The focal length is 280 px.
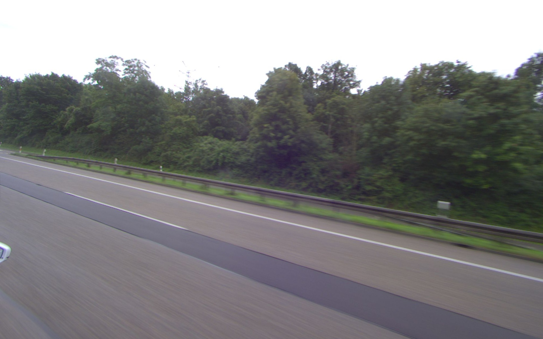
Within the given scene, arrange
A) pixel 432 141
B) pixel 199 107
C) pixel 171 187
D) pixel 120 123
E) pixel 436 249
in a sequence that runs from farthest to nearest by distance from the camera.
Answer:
pixel 199 107, pixel 120 123, pixel 432 141, pixel 171 187, pixel 436 249

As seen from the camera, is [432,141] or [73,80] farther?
[73,80]

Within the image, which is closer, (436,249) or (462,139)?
(436,249)

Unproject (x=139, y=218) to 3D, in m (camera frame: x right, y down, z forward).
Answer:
(-3.38, 1.01, 7.05)

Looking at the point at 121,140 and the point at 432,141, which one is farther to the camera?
the point at 121,140

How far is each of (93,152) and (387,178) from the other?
146 ft

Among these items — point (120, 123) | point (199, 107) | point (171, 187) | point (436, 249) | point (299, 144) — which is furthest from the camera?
point (199, 107)

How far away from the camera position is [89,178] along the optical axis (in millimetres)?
16262

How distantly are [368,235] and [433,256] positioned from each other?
2191 mm

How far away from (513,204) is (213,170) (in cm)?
3143

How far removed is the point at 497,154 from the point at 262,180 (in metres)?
22.5

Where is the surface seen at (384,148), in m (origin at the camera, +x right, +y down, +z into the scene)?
(12.43, -3.09, 30.98)

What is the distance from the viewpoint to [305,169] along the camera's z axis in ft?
105

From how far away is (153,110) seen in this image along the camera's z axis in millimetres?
41843

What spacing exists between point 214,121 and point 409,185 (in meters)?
32.0

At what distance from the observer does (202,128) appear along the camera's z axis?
4832cm

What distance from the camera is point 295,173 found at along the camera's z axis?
104ft

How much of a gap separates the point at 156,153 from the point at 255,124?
1724 centimetres

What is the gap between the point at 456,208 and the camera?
1003 inches

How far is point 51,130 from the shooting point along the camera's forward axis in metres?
49.2

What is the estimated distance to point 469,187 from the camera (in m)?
25.5

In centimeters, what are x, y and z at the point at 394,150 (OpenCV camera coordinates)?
(1356, -290, 3110)

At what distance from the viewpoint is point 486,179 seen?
79.6 feet
